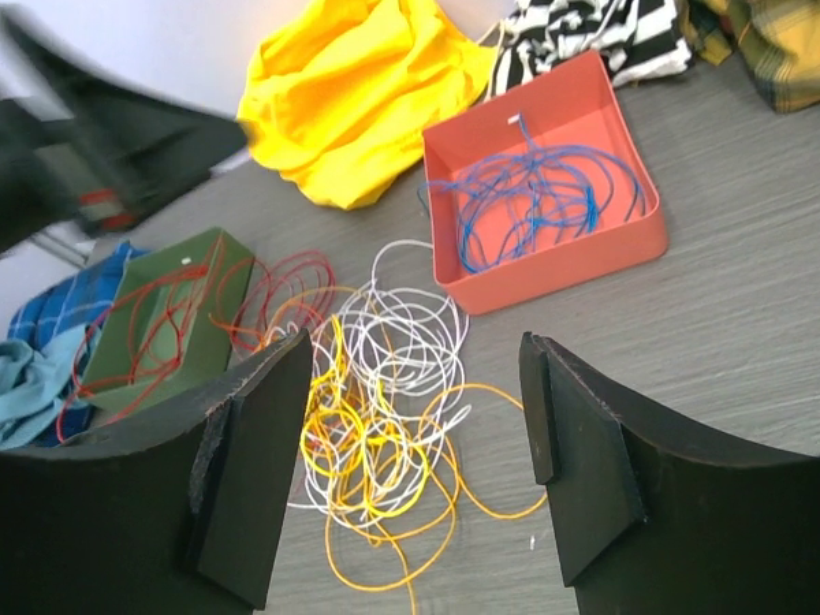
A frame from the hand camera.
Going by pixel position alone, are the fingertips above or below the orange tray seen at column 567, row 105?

below

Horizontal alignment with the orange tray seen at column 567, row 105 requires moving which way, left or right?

right

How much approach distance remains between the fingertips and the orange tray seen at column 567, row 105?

~39.4 cm

